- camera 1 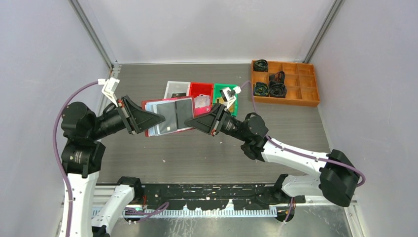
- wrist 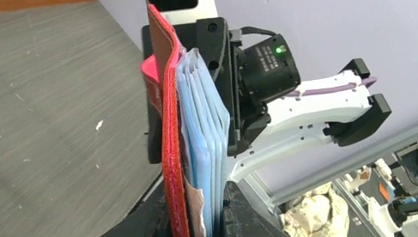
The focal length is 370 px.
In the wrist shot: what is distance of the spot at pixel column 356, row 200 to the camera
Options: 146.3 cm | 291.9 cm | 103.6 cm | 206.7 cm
146.3 cm
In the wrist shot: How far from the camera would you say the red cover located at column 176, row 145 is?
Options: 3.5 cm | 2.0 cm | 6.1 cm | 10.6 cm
10.6 cm
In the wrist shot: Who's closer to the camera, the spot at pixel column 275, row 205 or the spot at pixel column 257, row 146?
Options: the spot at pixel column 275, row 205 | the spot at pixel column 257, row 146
the spot at pixel column 257, row 146
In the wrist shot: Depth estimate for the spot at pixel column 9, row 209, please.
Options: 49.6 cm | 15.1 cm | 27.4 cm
49.6 cm
